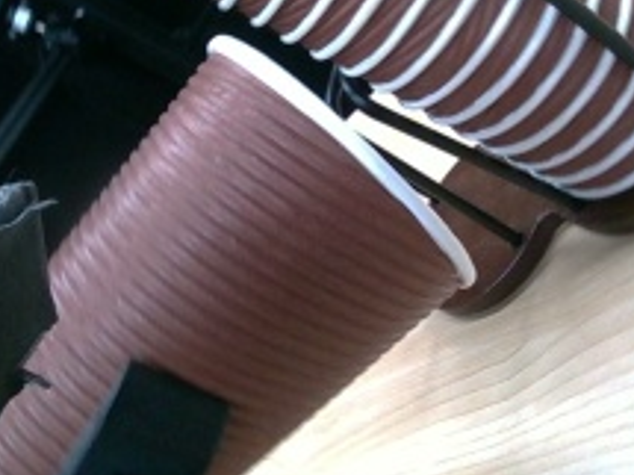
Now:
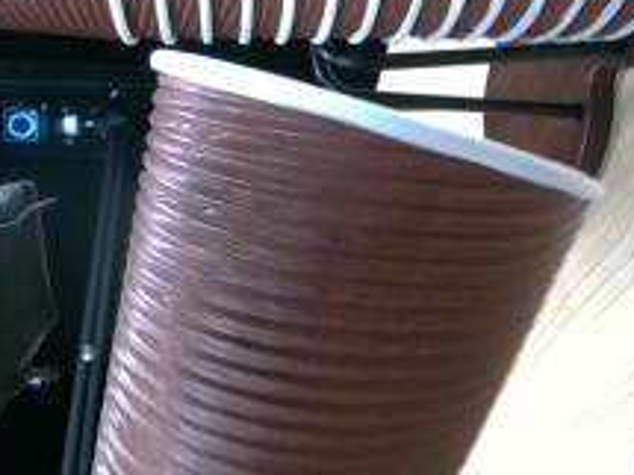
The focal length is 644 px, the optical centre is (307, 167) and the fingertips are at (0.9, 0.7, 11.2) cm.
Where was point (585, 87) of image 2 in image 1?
[532, 222]
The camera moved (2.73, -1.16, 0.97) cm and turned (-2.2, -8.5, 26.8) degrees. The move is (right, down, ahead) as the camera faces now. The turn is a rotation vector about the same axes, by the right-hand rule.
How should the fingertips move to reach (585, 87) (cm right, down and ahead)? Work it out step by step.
In image 1: (532, 222)
Lens distortion: small
With the camera's turn undone = (532, 222) rotated by (2.2, 8.5, -26.8) degrees = (638, 63)
Shift in x = 638 - 585 = 53 px
Pixels from centre = 638 - 307 = 331 px
Depth = (focal length * move right - pixels from centre * move ahead) / shift = (644 * 2.73 - 331 * 0.97) / 53 = (1758.12 - 321.07) / 53 = 1437.05 / 53 = 27.1 cm
Right of the camera = (x - centre x) * depth / focal length = (585 - 307) * 27.1 / 644 = 11.7 cm
Down from the camera = (y - centre y) * depth / focal length = (87 - 167) * 27.1 / 644 = -3.4 cm
From the fingertips = (right, down, depth) - fingertips = (11.7, -3.4, 27.1) - (0.9, 0.7, 11.2) = (10.8, -4.1, 15.9) cm
If I closed now, would that point be between the fingertips? no
